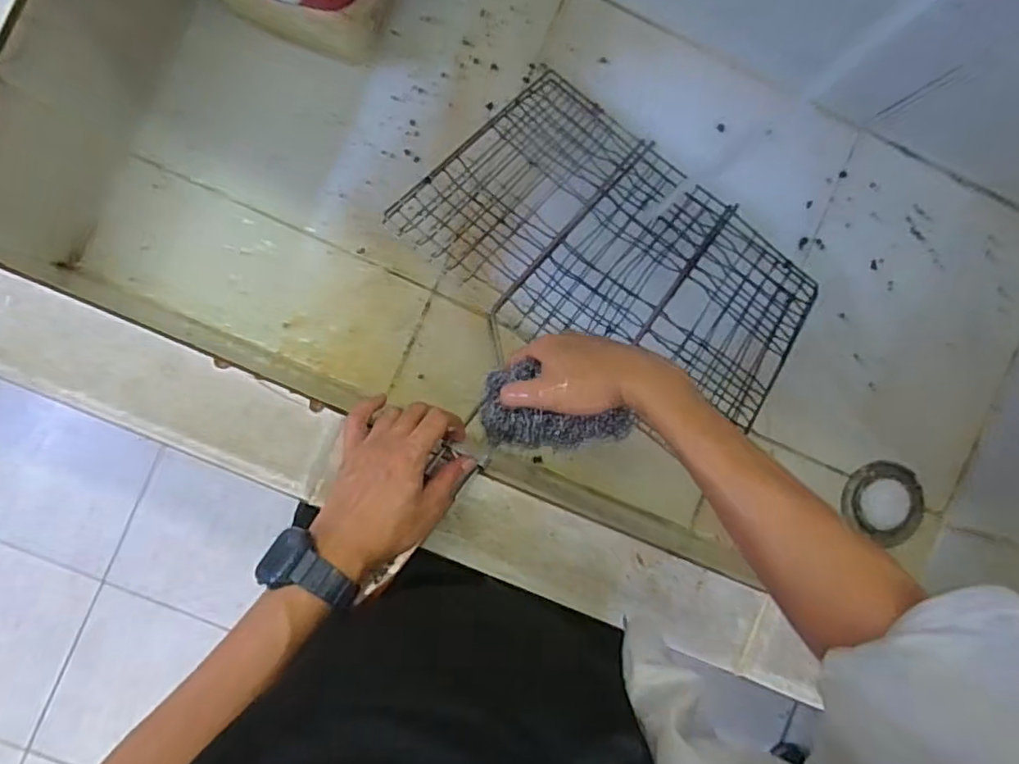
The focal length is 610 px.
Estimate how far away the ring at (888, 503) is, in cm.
76.3
